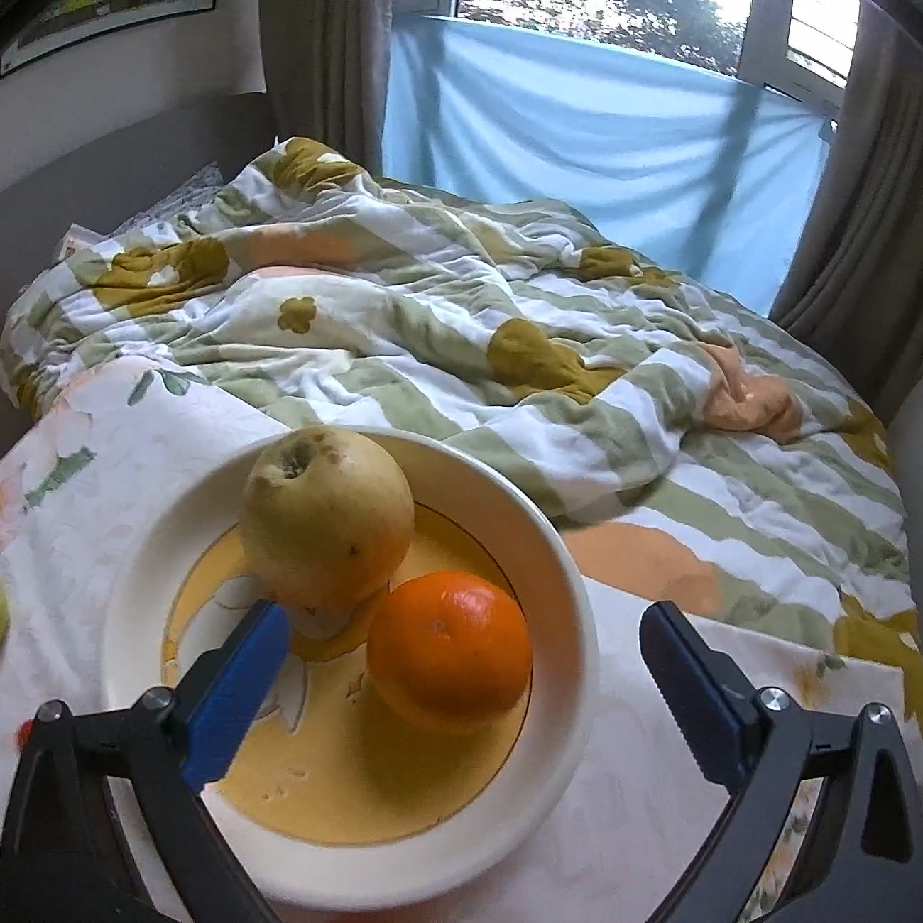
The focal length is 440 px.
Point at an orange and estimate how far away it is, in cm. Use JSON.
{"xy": [451, 650], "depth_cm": 12.8}
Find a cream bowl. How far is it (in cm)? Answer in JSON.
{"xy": [568, 569], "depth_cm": 16.6}
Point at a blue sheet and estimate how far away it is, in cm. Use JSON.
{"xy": [568, 143], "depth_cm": 94.7}
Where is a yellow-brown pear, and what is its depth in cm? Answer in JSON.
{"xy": [326, 522], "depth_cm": 14.2}
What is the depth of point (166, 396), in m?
0.262
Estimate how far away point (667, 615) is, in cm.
9.6
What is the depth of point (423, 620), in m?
0.134
